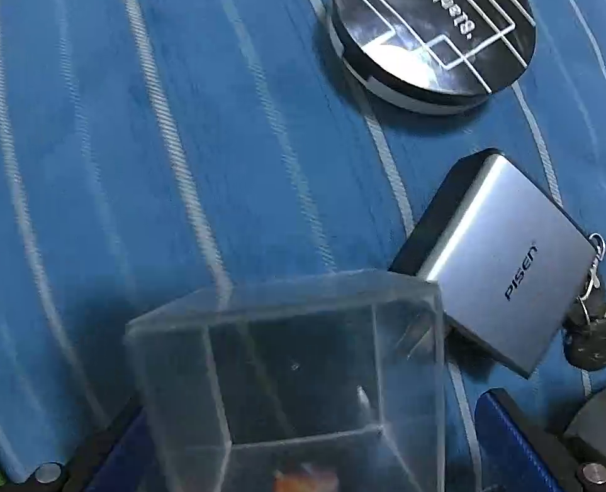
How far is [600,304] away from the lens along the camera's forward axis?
0.113 meters

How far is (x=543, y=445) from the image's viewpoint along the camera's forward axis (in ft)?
0.219

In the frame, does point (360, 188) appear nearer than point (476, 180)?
No

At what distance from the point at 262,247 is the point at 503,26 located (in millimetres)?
97

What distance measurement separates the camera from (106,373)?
0.109 meters

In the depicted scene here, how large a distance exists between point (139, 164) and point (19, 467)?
13.1 cm

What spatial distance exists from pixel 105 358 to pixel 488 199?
123mm

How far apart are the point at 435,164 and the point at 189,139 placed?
7.5 cm

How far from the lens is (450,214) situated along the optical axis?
3.70 inches

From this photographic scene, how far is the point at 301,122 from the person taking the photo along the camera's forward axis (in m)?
0.112

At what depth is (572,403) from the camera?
0.119 meters

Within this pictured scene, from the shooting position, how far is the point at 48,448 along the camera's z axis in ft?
0.351

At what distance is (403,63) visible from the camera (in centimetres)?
8.7

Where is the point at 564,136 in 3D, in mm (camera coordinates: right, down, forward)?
(97, -44, 117)

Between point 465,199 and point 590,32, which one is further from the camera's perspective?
point 590,32

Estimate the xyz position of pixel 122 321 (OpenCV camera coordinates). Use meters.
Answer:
(-0.056, 0.022, 0.109)
